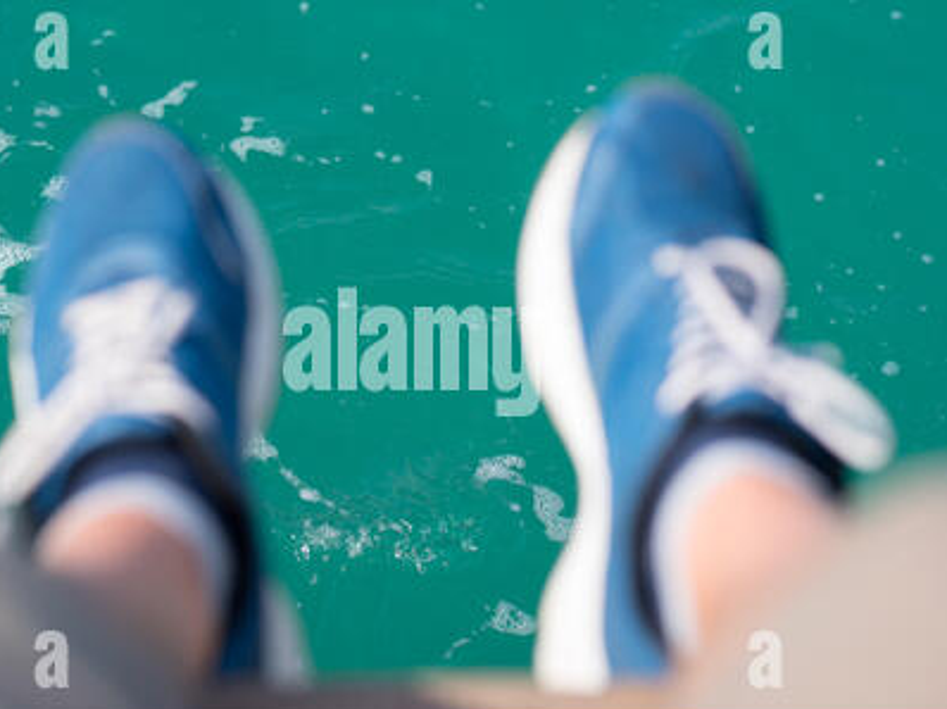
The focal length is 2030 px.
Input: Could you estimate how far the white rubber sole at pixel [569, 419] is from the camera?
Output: Depth: 88.8 centimetres.
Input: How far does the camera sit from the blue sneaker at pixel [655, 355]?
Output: That's 83.9 centimetres.
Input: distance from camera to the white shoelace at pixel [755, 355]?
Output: Roughly 81.1 centimetres from the viewpoint.
